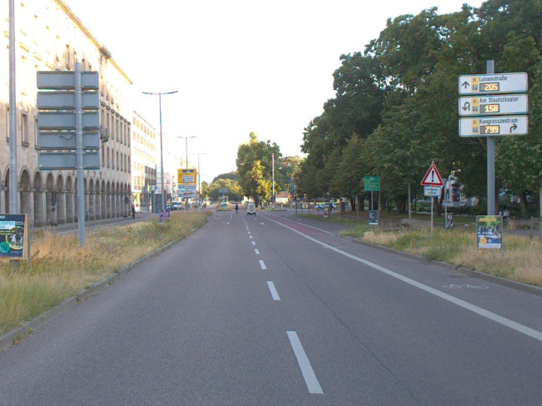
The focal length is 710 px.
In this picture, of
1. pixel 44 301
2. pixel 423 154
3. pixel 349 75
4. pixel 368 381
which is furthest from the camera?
pixel 349 75

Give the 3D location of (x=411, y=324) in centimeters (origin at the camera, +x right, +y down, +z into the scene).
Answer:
(191, 158, 971)

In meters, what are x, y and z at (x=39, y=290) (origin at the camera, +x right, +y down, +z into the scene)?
(-3.16, 1.14, 9.45)

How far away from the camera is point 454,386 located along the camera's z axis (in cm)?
637

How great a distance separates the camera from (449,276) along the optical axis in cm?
1696

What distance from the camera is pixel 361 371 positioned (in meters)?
6.83

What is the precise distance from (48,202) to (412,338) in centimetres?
5841

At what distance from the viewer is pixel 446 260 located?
64.9 feet

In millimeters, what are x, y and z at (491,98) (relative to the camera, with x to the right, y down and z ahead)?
(6134, -2777, 20094)

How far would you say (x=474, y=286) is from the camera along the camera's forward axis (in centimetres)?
1477

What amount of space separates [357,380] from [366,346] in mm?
1670

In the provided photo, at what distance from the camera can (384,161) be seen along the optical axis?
43.4 m

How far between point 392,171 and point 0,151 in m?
26.7

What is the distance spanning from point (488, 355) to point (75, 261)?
37.6 feet

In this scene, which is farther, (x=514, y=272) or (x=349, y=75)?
(x=349, y=75)

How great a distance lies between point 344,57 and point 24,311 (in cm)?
7332

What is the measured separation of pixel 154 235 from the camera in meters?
27.0

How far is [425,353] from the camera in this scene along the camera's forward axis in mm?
7848

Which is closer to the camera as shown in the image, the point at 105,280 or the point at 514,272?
the point at 105,280

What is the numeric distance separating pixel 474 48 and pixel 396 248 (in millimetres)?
23318

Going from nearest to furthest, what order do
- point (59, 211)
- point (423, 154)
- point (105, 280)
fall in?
point (105, 280)
point (423, 154)
point (59, 211)

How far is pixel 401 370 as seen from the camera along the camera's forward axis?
6.96 metres

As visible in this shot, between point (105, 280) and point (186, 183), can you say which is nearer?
point (105, 280)
